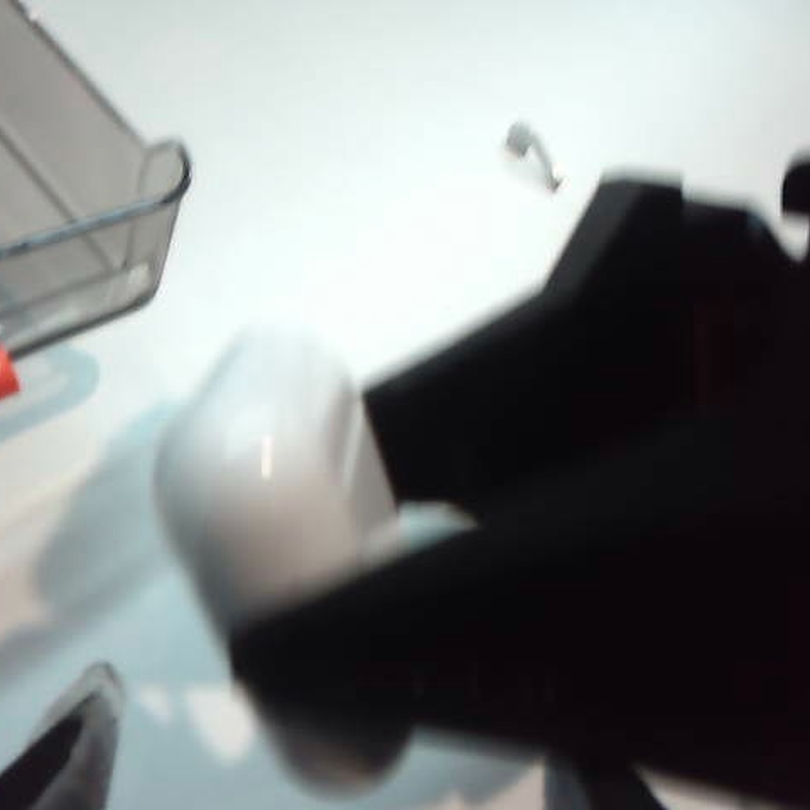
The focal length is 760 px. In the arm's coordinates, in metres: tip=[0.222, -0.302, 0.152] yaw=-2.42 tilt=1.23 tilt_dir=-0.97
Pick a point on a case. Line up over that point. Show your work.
Case: pixel (274, 490)
Going straight down, the gripper lands at: (322, 713)
Gap right in the picture ≈ -0.014 m
Gap up in the picture ≈ 0.011 m
Picture right, in the arm's axes = (cos(yaw), sin(yaw)) = (cos(-2.42), sin(-2.42)) = (-0.751, -0.661)
Picture up, in the arm's axes = (-sin(yaw), cos(yaw)) = (0.661, -0.751)
Move = gap right × picture right + gap up × picture up = -0.014 × (-0.751, -0.661) + 0.011 × (0.661, -0.751) = (0.018, 0.001) m
Goal = tip + move = (0.222, -0.302) + (0.018, 0.001) = (0.240, -0.301) m
Length of the move = √(0.018² + 0.001²) = 0.018 m
Lined up before moving (within 0.02 m)? 0.018 < 0.02, so yes
